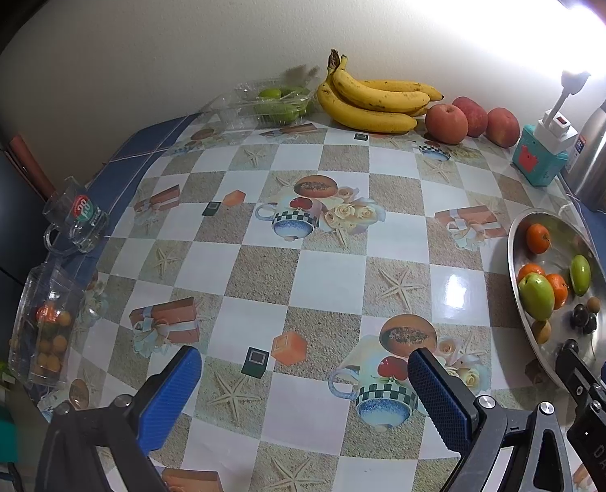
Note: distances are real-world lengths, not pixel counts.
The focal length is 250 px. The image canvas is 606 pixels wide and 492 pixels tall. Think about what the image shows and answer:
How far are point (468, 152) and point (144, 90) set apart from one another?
0.743m

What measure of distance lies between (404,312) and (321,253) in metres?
0.099

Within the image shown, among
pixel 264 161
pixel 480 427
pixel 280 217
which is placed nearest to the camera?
pixel 480 427

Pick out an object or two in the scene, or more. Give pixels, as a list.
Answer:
- tray (518, 231)
- glass mug (76, 222)

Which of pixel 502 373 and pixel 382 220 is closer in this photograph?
pixel 502 373

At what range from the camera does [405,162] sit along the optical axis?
1.020 ft

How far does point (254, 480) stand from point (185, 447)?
70 millimetres

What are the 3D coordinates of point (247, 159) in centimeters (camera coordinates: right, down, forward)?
(-8.2, -13.1, 35.2)

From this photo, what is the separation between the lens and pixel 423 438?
0.138 m

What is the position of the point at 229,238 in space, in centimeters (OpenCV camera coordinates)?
(-8.3, -0.9, 27.4)

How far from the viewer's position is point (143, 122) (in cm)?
54.7

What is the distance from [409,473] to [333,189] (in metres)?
0.306

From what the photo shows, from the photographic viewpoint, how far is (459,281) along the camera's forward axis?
0.698 feet

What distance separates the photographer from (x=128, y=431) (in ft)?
0.141

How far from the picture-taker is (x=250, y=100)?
1.484 feet

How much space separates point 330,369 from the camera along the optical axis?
0.183 meters

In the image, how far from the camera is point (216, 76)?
1.470ft

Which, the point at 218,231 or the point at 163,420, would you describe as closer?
the point at 163,420
